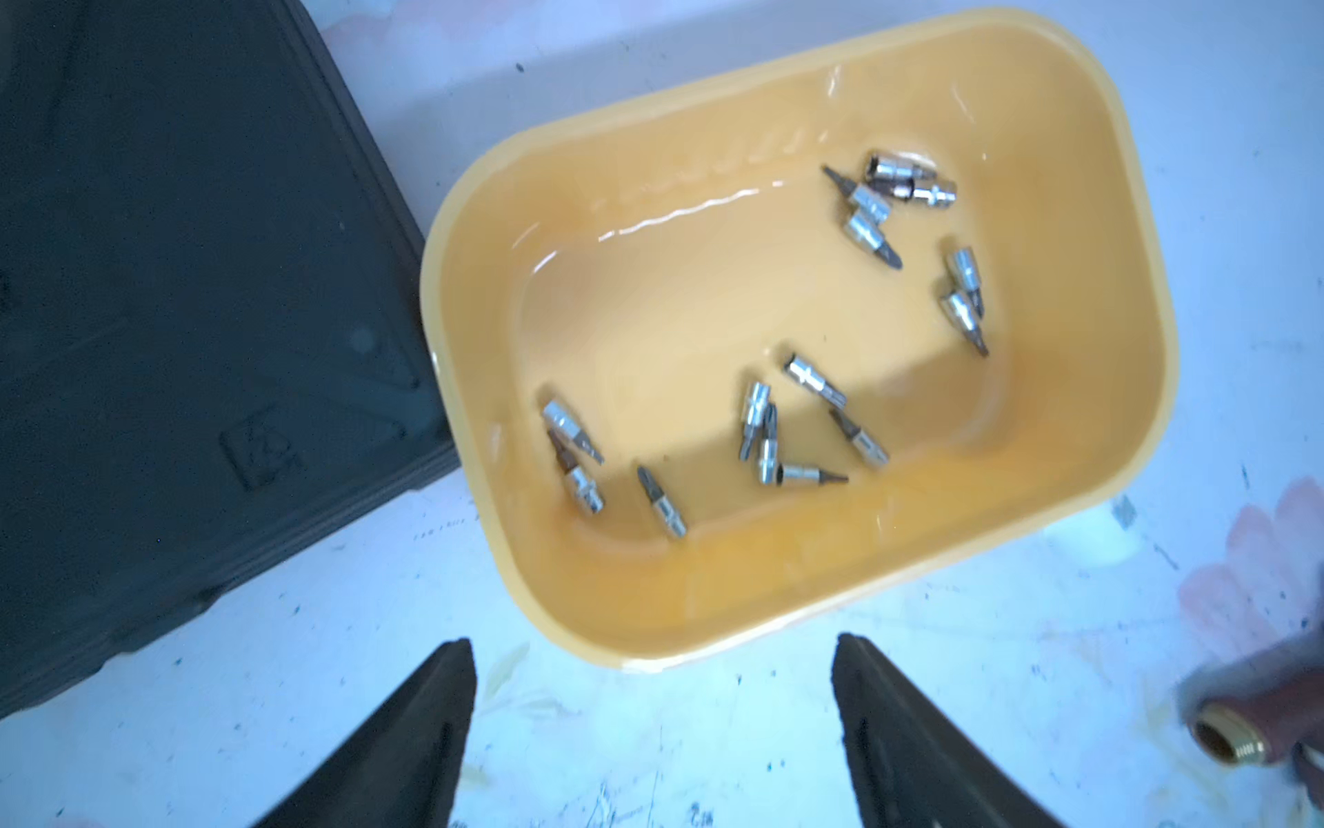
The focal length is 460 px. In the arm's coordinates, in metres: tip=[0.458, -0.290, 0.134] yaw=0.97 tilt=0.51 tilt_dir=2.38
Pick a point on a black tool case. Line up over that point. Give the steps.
Black tool case: at (223, 403)
Where the gripper would land: (631, 534)
Offset right in the picture ≈ -0.122 m
Offset up in the picture ≈ 0.052 m
Picture right, in the arm's axes = (cos(yaw), sin(yaw)) = (cos(0.97), sin(0.97)) = (0.565, 0.825)
Picture up, in the arm's axes = (-sin(yaw), cos(yaw)) = (-0.825, 0.565)
Move = offset right * picture right + offset up * picture up = -0.122 * (0.565, 0.825) + 0.052 * (-0.825, 0.565) = (-0.112, -0.071) m
Goal = tip + move = (0.458, -0.290) + (-0.112, -0.071) = (0.346, -0.361) m
Length of the move = sqrt((-0.112)^2 + (-0.071)^2) = 0.133 m
Lined up to begin with (within 0.02 m)? 0.133 >= 0.02, so no
